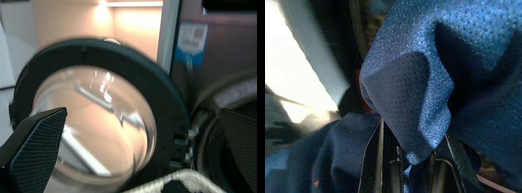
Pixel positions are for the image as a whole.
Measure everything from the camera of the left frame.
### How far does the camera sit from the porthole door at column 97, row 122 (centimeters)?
Maybe 35.9cm.

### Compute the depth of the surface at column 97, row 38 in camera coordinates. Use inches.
About 13.6in from the camera.

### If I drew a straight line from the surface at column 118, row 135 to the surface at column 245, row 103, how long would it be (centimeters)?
Roughly 24.3cm in a straight line.

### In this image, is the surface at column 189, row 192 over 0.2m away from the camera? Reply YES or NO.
YES

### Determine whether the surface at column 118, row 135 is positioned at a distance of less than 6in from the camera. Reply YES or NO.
NO

